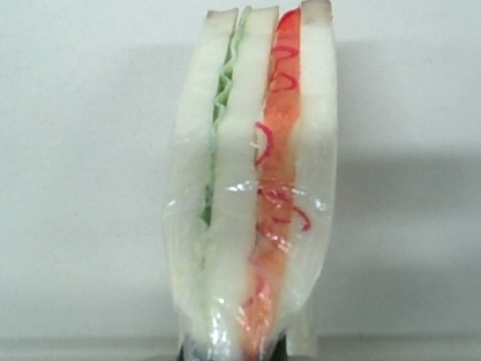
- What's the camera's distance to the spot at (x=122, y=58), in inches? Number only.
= 9.8
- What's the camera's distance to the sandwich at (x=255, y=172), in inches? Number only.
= 5.9
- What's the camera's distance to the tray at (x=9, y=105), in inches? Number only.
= 10.1
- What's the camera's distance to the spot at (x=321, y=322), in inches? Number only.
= 10.6
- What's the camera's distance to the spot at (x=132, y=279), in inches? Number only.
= 10.7
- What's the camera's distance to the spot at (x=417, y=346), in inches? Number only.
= 10.6
